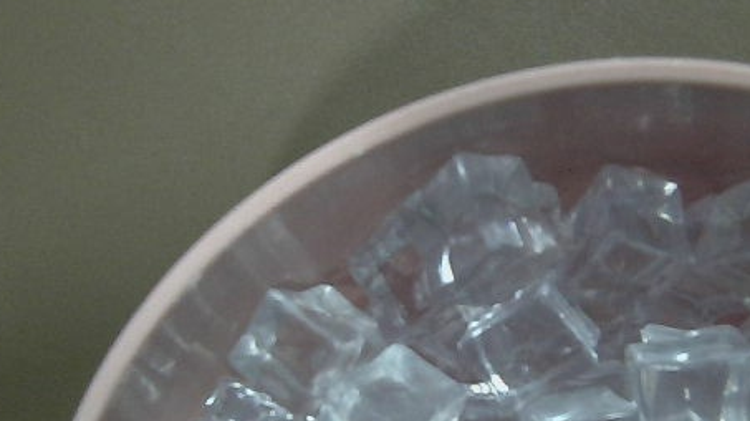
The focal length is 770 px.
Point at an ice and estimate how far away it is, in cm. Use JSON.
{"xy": [310, 333], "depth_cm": 16.1}
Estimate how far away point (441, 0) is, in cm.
20.3
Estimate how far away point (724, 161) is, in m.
0.15
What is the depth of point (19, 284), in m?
0.21
